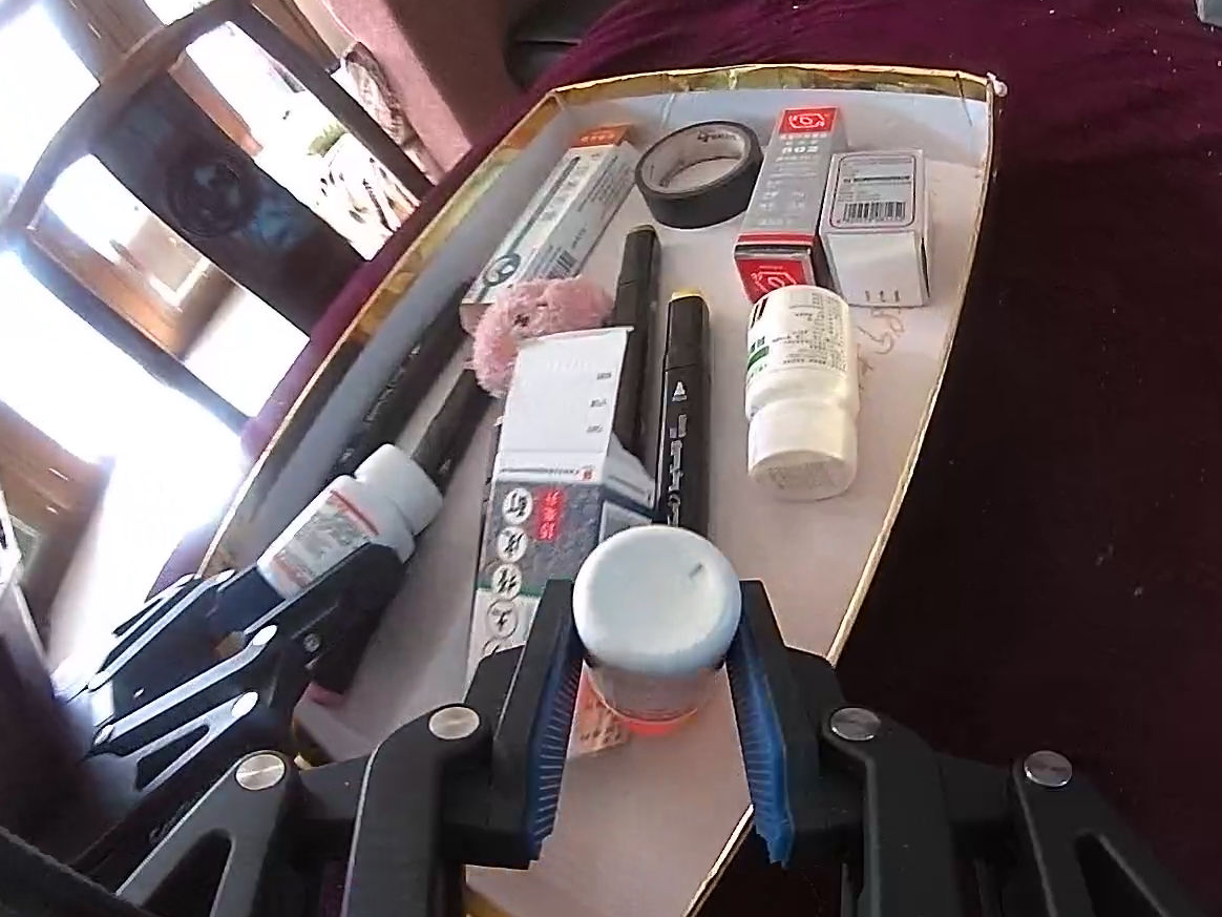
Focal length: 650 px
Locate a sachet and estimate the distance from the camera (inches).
Not in view.

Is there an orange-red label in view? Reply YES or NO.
YES.

